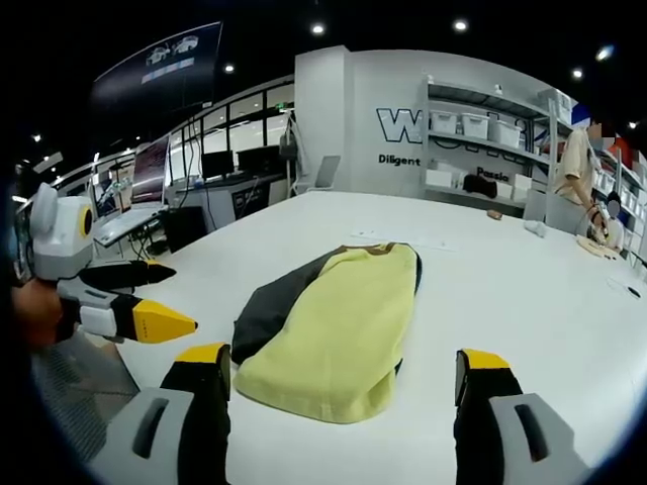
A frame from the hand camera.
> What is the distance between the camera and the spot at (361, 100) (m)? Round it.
Roughly 2.23 m.
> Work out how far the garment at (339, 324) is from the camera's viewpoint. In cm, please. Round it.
Looks like 24 cm.
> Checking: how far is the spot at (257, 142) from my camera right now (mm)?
The spot at (257, 142) sits about 3435 mm away.
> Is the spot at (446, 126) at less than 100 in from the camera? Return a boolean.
True
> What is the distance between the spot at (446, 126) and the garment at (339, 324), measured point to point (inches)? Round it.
I get 86 in.
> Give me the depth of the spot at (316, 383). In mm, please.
Around 176 mm.
